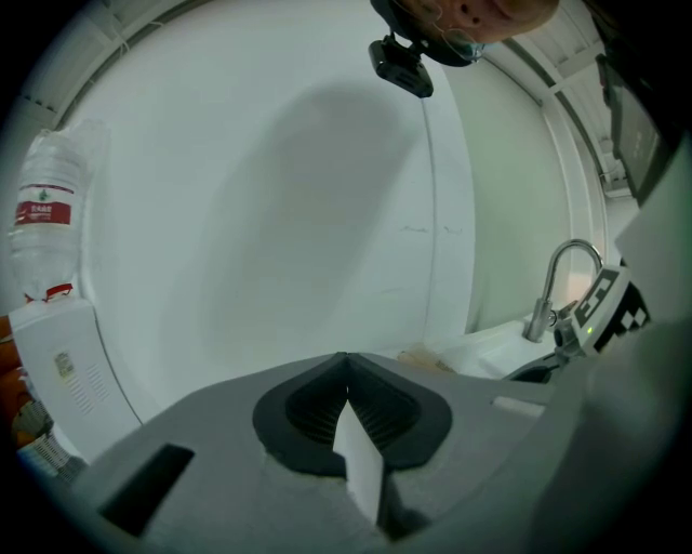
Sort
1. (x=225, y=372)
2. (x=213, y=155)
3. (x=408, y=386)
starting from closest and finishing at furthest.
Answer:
(x=408, y=386) < (x=213, y=155) < (x=225, y=372)

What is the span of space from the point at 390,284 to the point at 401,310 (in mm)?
46

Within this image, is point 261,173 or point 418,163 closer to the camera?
point 261,173

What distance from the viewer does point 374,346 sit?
24.3cm

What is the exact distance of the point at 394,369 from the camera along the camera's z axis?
7.9 cm

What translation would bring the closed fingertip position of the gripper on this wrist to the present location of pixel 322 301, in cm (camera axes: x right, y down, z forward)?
(-4.1, -1.8, 11.6)

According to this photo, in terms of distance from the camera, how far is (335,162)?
0.204 m

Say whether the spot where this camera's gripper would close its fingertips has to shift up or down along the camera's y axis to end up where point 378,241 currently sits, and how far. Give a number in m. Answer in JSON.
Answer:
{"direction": "up", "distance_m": 0.102}

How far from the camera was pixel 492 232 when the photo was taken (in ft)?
1.370

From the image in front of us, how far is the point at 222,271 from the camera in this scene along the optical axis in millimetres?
203

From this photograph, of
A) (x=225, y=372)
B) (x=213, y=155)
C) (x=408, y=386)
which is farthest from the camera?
(x=225, y=372)

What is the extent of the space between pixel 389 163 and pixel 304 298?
23.6 centimetres

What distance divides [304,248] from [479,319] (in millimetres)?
571

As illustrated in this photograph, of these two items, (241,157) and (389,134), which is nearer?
(241,157)

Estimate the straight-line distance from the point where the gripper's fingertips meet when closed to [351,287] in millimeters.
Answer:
125

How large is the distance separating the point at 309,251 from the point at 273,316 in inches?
4.24

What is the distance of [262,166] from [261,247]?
119 millimetres

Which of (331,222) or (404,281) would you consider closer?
(331,222)

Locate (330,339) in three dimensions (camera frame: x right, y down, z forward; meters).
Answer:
(-0.024, 0.095, 0.235)

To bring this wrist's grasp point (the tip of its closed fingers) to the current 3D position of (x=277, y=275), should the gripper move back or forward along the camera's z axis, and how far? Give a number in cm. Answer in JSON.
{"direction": "forward", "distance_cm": 10.4}

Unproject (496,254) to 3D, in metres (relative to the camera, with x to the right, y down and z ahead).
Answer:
(0.501, -0.072, 0.429)

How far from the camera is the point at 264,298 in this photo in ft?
0.707

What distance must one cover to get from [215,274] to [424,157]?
37.4cm

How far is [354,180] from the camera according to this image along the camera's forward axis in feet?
0.691

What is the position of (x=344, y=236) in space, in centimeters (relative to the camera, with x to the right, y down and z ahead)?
(-0.3, -5.5, 21.9)

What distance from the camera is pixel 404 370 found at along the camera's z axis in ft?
0.249

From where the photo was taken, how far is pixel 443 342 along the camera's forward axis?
0.850 ft
